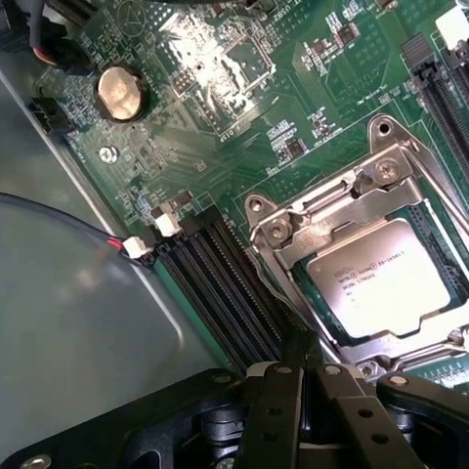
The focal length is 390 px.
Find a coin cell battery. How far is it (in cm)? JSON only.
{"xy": [120, 94], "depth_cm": 15.3}
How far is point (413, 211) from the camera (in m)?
0.135
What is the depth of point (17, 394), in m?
0.117
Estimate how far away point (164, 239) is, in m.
0.157
